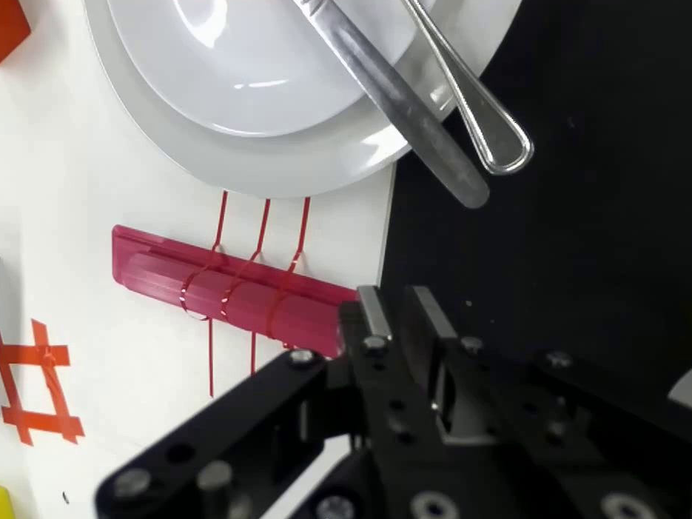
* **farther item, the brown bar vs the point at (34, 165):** brown bar not found
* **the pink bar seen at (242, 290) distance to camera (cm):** 28.2
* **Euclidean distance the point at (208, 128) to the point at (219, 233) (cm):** 6.6
